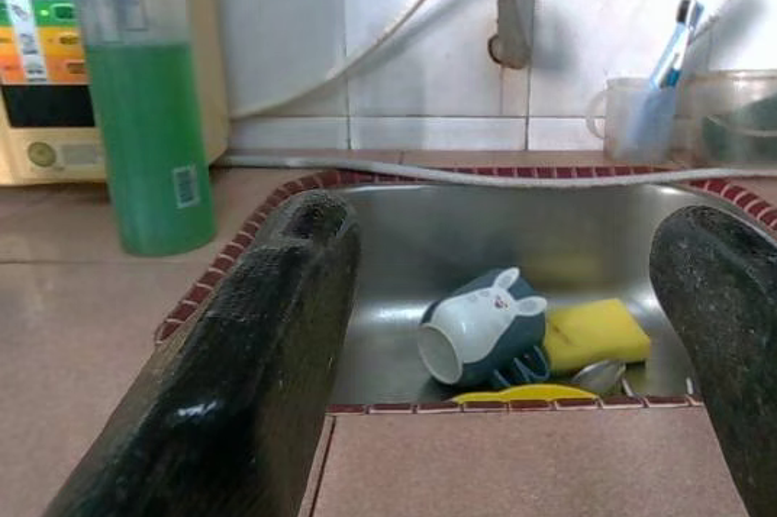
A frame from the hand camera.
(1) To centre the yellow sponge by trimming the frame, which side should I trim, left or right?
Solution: left
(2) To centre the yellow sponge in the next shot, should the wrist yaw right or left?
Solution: right
